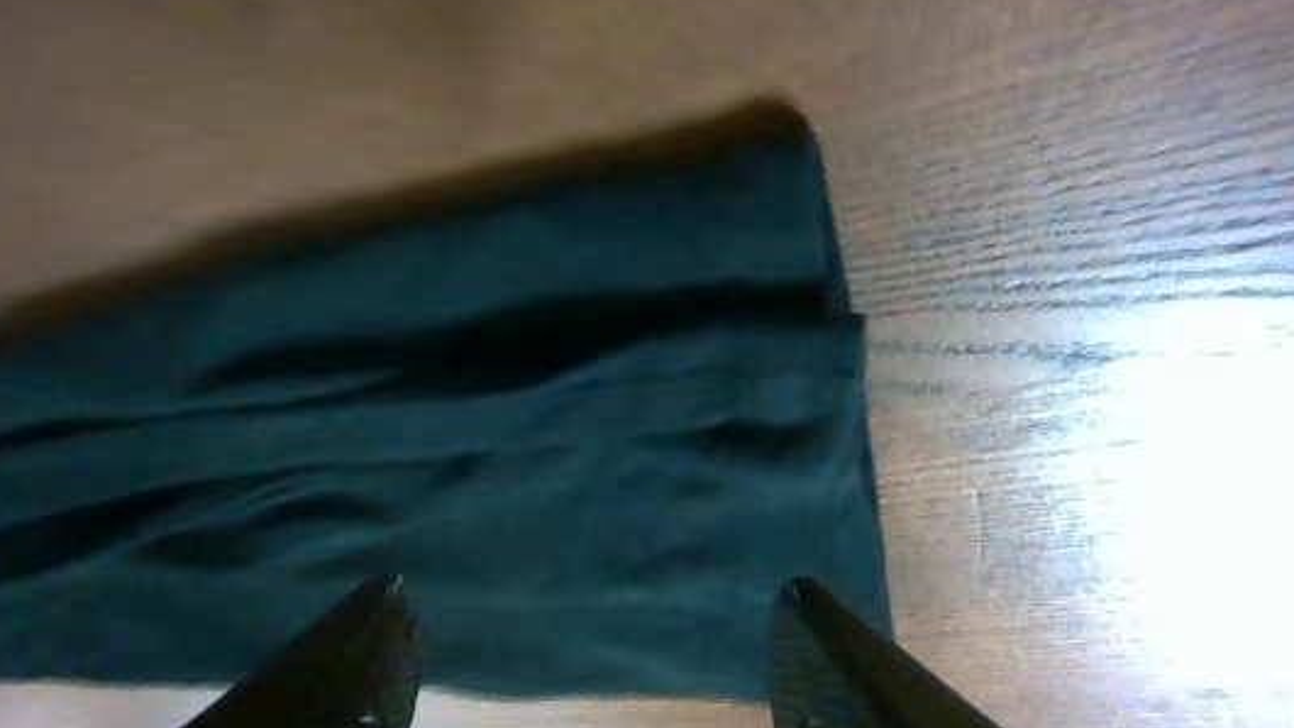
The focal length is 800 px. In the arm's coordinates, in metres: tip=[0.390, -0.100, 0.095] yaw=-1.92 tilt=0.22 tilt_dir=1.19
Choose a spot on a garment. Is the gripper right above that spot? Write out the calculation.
Garment: at (509, 401)
Where the gripper would land: (682, 321)
Gap right in the picture ≈ -0.040 m
Gap up in the picture ≈ -0.024 m
Picture right, in the arm's axes = (cos(yaw), sin(yaw)) = (cos(-1.92), sin(-1.92)) = (-0.342, -0.940)
Picture up, in the arm's axes = (-sin(yaw), cos(yaw)) = (0.940, -0.342)
Move = gap right · picture right + gap up · picture up = -0.040 · (-0.342, -0.940) + (-0.024) · (0.940, -0.342) = (-0.009, 0.046) m
Goal = tip + move = (0.390, -0.100) + (-0.009, 0.046) = (0.381, -0.054) m
Length of the move = √((-0.009)² + 0.046²) = 0.047 m
Lined up (within 0.02 m)? 0.047 ≥ 0.02, so no
